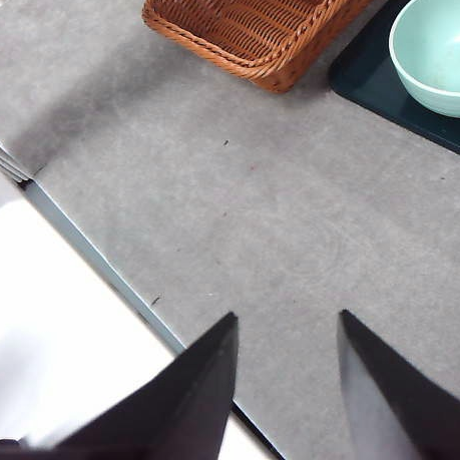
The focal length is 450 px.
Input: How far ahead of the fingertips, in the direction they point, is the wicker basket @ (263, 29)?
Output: 40.6 cm
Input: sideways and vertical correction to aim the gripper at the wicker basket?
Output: left: 2.3 cm / up: 8.5 cm
